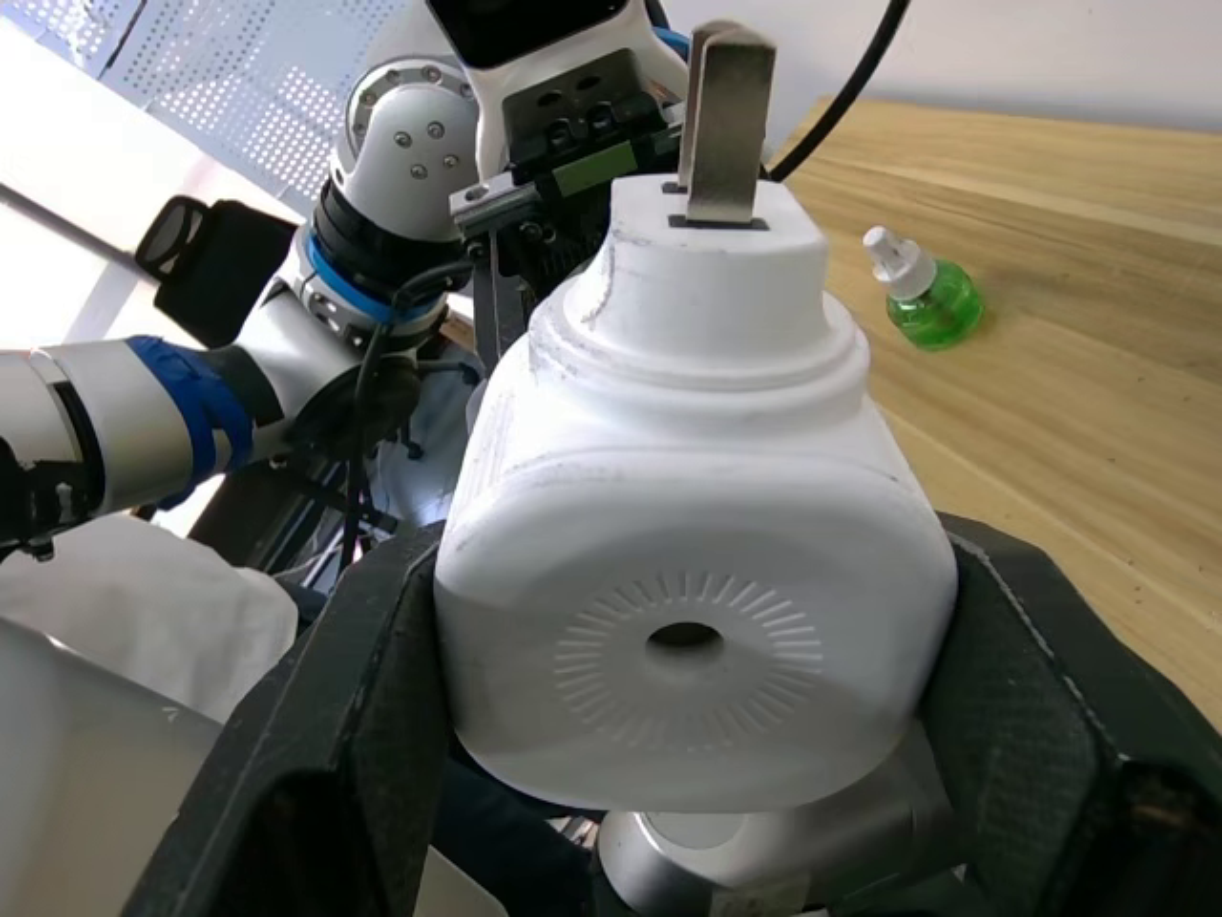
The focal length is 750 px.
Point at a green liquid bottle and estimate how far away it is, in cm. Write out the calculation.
Location: (936, 304)
Opposite edges: (889, 309), (944, 260)
Size in the image = √((944 - 889)² + (309 - 260)²) = 74 px
Actual size ≈ 3.8 cm
Depth = focal length × actual size / size in the image = 750 × 3.8 / 74 = 38.5 cm
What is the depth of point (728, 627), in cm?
8.0
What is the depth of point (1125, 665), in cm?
6.3
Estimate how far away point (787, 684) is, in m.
0.09
